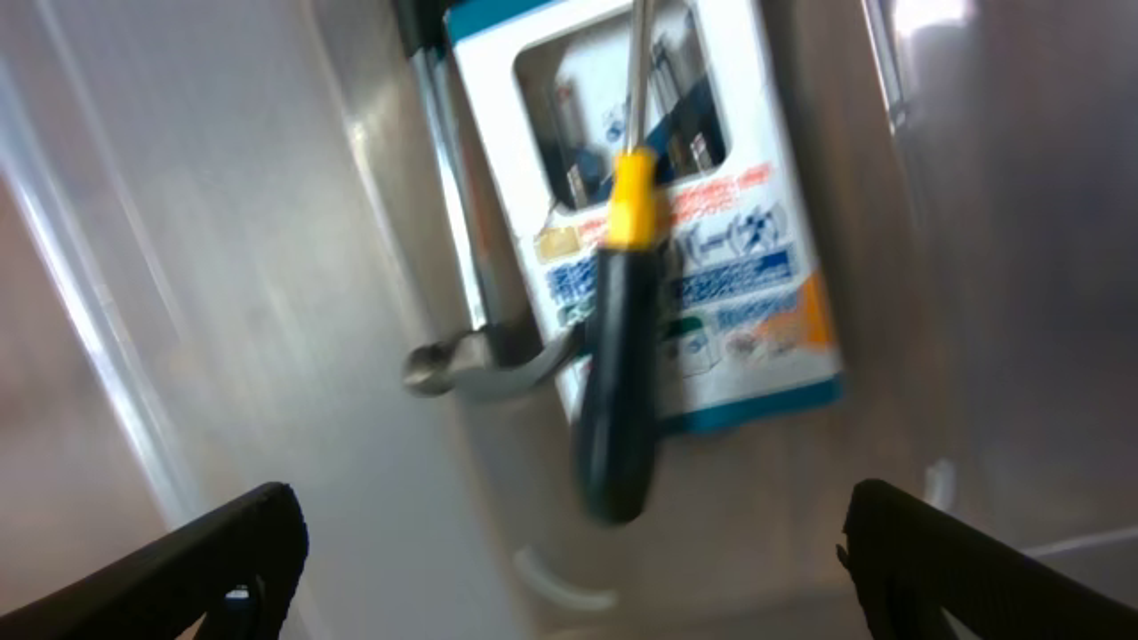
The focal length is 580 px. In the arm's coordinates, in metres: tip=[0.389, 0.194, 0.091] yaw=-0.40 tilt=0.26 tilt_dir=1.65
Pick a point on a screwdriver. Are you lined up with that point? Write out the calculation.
Screwdriver: pixel (614, 436)
Where the gripper would land: (591, 406)
Offset right in the image: about 0.007 m
Offset up in the image: about -0.008 m
Image right, in the arm's axes = (cos(yaw), sin(yaw)) = (cos(-0.40), sin(-0.40)) = (0.921, -0.389)
Image up, in the arm's axes = (-sin(yaw), cos(yaw)) = (0.389, 0.921)
Move = offset right * image right + offset up * image up = 0.007 * (0.921, -0.389) + (-0.008) * (0.389, 0.921) = (0.003, -0.010) m
New position = tip + move = (0.389, 0.194) + (0.003, -0.010) = (0.392, 0.184) m
Length of the move = sqrt(0.003^2 + (-0.010)^2) = 0.010 m
Lined up (within 0.02 m)? 0.010 < 0.02, so yes
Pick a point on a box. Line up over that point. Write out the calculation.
Box: pixel (749, 345)
Where the gripper would land: (591, 406)
Offset right in the image: about 0.041 m
Offset up in the image: about 0.015 m
Image right, in the arm's axes = (cos(yaw), sin(yaw)) = (cos(-0.40), sin(-0.40)) = (0.921, -0.389)
Image up, in the arm's axes = (-sin(yaw), cos(yaw)) = (0.389, 0.921)
Move = offset right * image right + offset up * image up = 0.041 * (0.921, -0.389) + 0.015 * (0.389, 0.921) = (0.044, -0.002) m
New position = tip + move = (0.389, 0.194) + (0.044, -0.002) = (0.433, 0.192) m
Length of the move = sqrt(0.044^2 + (-0.002)^2) = 0.044 m
Already lined up (within 0.02 m)? 0.044 >= 0.02, so no
